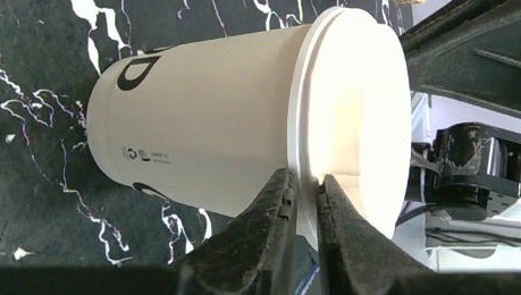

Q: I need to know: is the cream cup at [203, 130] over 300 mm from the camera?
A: no
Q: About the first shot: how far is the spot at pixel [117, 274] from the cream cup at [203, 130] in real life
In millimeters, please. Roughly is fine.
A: about 136 mm
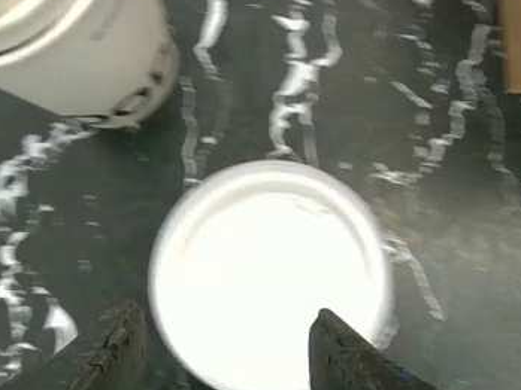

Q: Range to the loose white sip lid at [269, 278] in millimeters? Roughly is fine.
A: about 258 mm
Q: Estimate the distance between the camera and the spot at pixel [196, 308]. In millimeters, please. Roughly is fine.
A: about 259 mm
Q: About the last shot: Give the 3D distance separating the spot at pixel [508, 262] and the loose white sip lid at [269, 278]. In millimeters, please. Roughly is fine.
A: about 97 mm
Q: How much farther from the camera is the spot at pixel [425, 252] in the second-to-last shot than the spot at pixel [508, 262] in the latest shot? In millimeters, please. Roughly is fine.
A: 547 mm
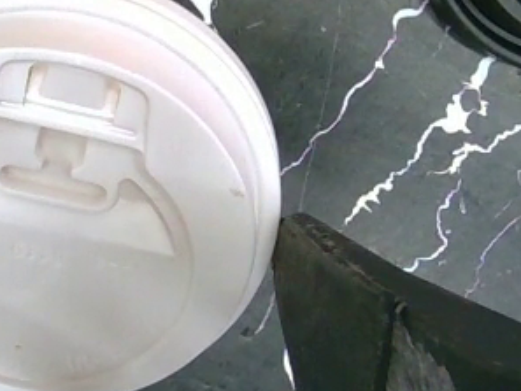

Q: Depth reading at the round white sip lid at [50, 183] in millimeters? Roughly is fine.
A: about 133 mm
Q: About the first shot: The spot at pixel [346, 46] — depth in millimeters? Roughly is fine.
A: about 158 mm
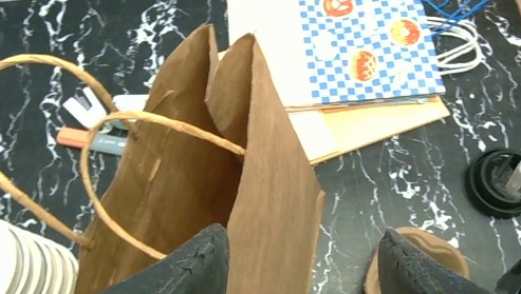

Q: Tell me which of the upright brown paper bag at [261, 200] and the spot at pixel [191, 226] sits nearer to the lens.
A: the upright brown paper bag at [261, 200]
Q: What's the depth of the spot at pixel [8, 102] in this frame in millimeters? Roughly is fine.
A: about 672 mm
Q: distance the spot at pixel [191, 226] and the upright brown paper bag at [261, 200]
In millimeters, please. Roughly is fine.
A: about 136 mm
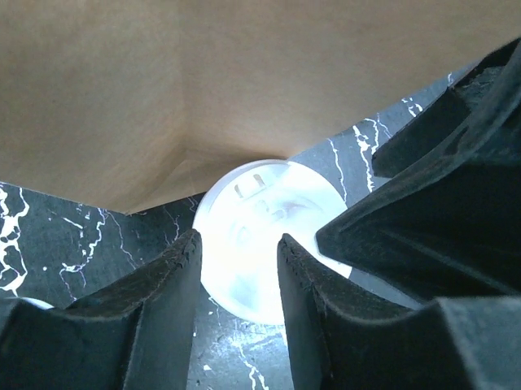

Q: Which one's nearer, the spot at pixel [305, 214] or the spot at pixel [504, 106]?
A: the spot at pixel [504, 106]
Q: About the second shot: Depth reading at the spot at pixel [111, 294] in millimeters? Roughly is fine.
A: about 285 mm
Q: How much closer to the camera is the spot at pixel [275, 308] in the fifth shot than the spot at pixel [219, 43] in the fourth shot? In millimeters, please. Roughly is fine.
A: 519 mm
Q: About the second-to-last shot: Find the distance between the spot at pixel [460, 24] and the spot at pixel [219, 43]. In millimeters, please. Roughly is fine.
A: about 354 mm
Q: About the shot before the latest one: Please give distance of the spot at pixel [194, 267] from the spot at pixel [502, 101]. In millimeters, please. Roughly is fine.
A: about 614 mm
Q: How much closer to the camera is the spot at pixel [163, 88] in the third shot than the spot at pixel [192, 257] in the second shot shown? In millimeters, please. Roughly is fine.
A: 140 mm
